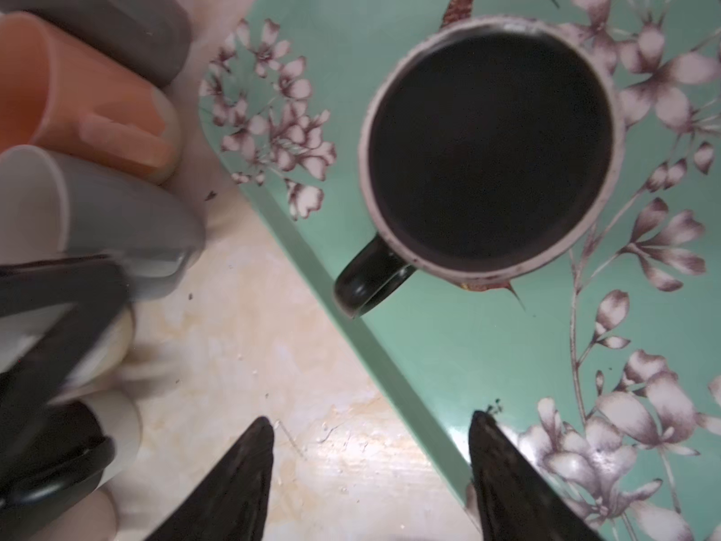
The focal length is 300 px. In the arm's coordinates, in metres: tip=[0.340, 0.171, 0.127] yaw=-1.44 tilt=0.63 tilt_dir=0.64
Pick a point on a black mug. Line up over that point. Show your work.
Black mug: pixel (487, 154)
Where the gripper would land: (421, 352)
Gap right in the image ≈ 0.038 m
Gap up in the image ≈ 0.083 m
Image right, in the arm's axes = (cos(yaw), sin(yaw)) = (cos(-1.44), sin(-1.44)) = (0.130, -0.991)
Image up, in the arm's axes = (-sin(yaw), cos(yaw)) = (0.991, 0.130)
Move = gap right × image right + gap up × image up = 0.038 × (0.130, -0.991) + 0.083 × (0.991, 0.130) = (0.087, -0.027) m
Target = tip + move = (0.340, 0.171) + (0.087, -0.027) = (0.427, 0.144) m
Distance to move = √(0.087² + (-0.027)²) = 0.091 m
Lined up before moving (within 0.02 m)? 0.091 ≥ 0.02, so no
